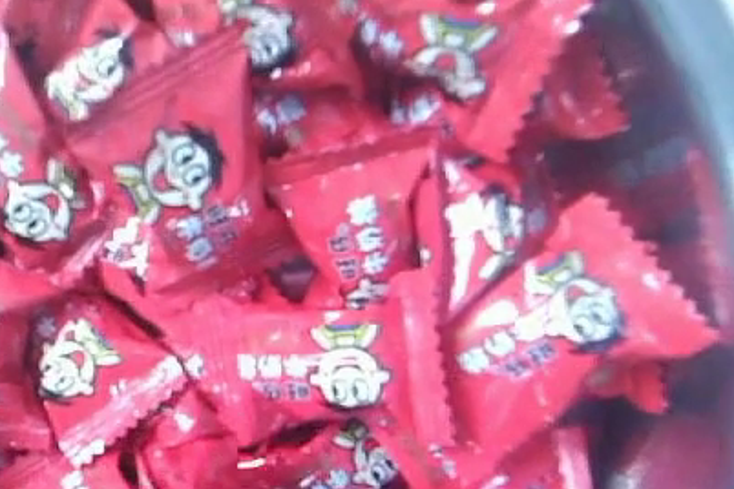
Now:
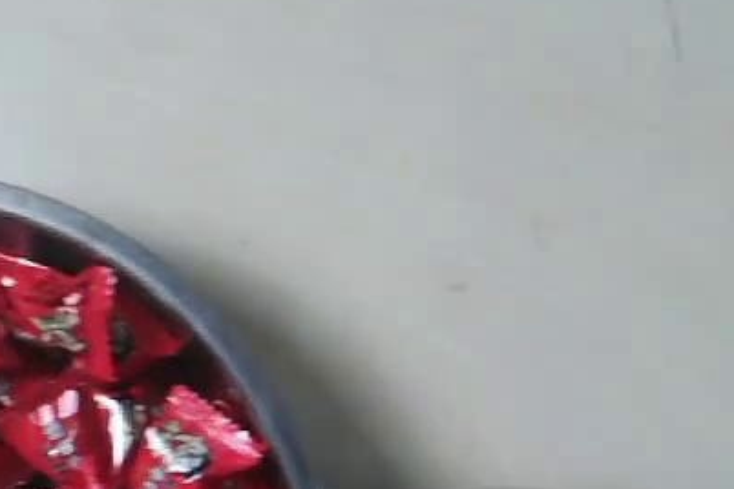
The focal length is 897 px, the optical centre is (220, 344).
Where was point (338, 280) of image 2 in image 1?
out of view
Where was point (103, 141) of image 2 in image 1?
out of view
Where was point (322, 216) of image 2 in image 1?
out of view
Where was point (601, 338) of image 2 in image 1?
out of view
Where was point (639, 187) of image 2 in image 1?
out of view
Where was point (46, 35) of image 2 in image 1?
out of view
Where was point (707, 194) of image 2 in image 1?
out of view
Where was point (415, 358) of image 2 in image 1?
out of view
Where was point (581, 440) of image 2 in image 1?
out of view
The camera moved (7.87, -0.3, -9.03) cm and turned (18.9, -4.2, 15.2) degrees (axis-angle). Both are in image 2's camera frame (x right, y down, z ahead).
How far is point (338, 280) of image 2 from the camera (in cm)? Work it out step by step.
In image 1: out of view, so can't triangulate
Depth: about 25.4 cm
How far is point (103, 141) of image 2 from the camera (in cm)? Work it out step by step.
In image 1: out of view, so can't triangulate
Depth: about 26.8 cm
